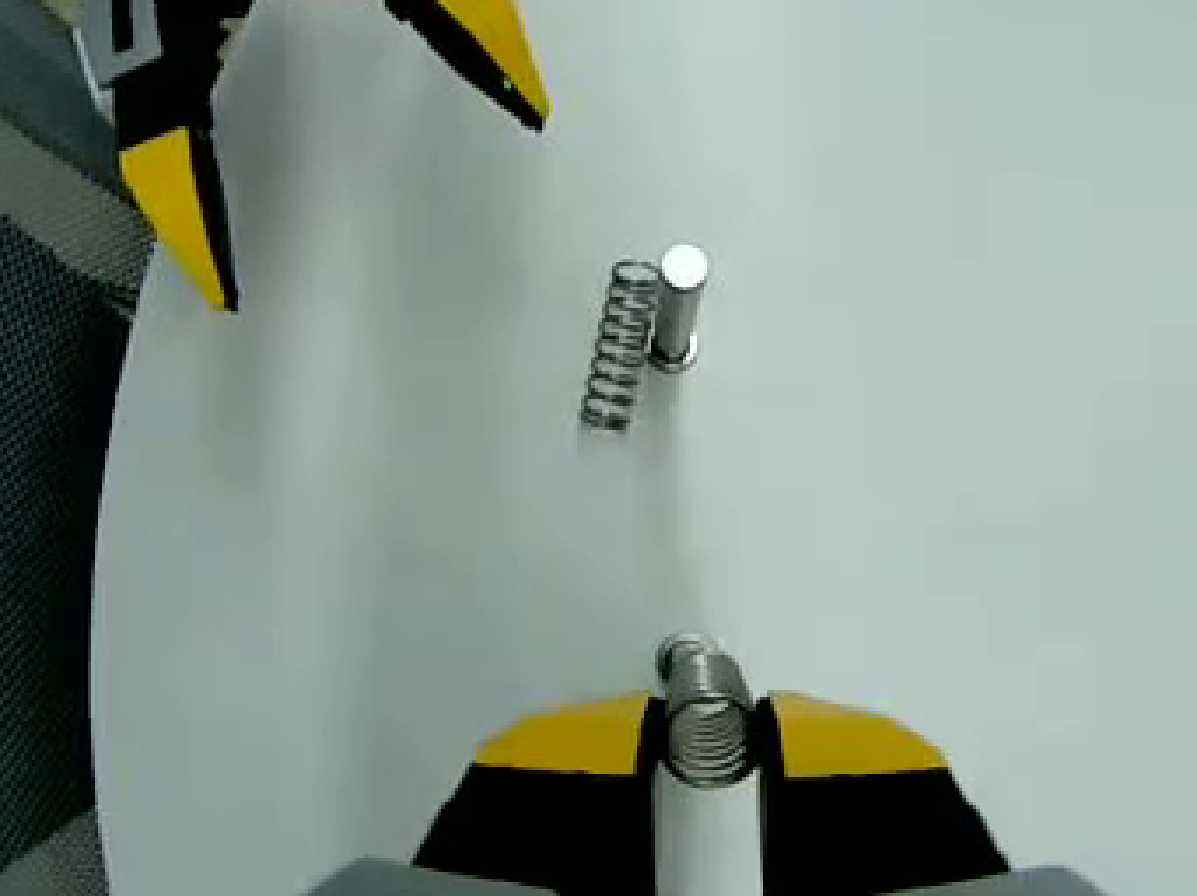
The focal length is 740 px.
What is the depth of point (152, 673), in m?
0.17
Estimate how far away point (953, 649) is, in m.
0.21
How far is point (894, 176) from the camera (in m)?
0.26
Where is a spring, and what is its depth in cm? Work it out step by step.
Location: (635, 288)
Opposite edges: (605, 430), (638, 265)
Apparent size = √((638 − 605)² + (430 − 265)²) = 168 px
Real size ≈ 5.4 cm
Distance from the camera = focal length × real size / apparent size = 740 × 5.4 / 168 = 23.8 cm
